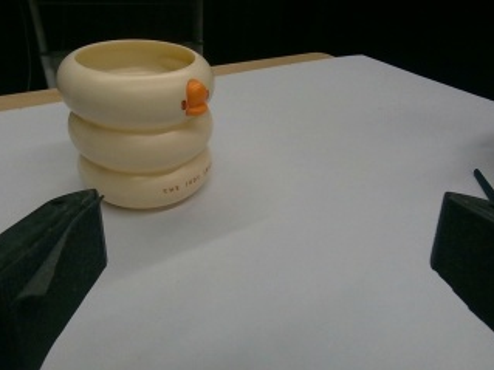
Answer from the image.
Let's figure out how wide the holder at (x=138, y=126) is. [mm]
About 96mm.
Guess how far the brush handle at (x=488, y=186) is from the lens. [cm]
About 30.8cm.
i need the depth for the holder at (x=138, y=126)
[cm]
About 20.6cm.
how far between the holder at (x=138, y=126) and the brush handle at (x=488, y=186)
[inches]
About 12.3in.
